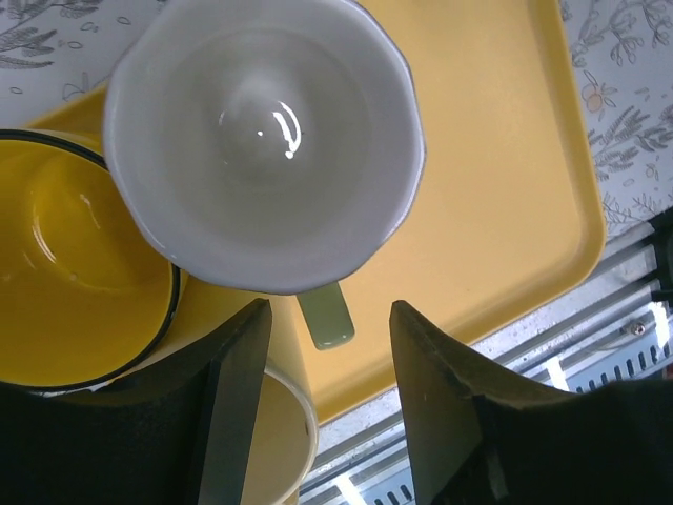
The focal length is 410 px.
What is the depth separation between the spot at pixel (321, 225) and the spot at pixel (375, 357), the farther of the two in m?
0.143 m
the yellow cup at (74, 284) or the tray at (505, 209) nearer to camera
The yellow cup
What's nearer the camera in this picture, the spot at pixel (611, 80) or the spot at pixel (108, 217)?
The spot at pixel (108, 217)
